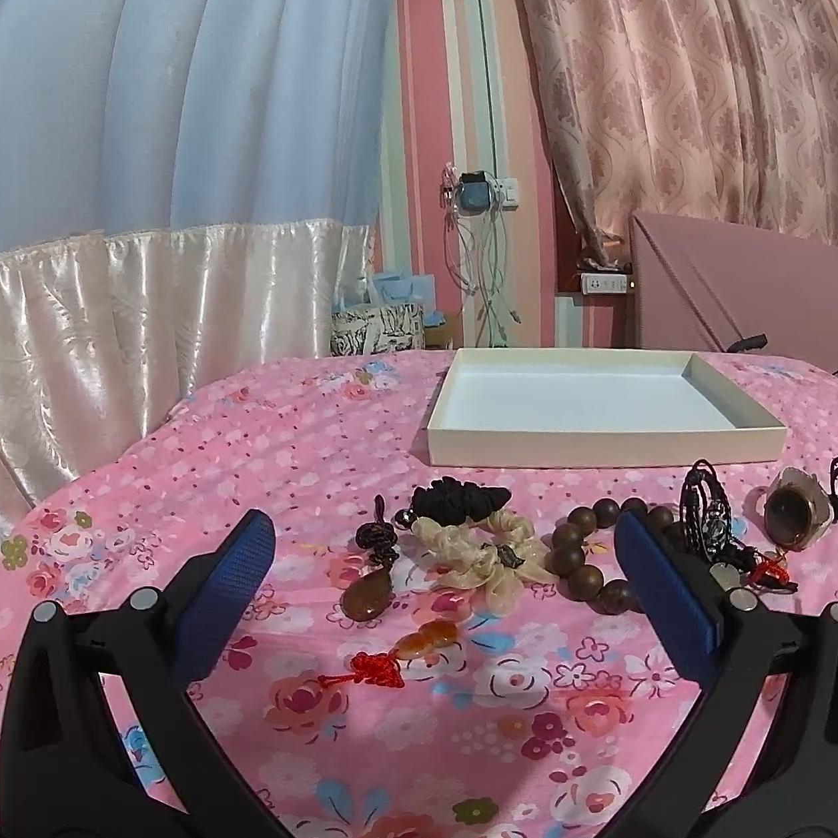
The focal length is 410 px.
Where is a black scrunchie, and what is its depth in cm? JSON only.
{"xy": [460, 500], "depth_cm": 25.0}
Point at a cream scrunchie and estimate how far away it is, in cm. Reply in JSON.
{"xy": [476, 554], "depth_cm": 19.9}
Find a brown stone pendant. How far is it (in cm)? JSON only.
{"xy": [367, 594], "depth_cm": 20.1}
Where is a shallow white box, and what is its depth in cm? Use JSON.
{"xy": [603, 440], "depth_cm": 30.2}
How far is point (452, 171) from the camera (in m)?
1.109
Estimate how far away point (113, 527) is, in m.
0.234
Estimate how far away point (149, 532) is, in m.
0.227
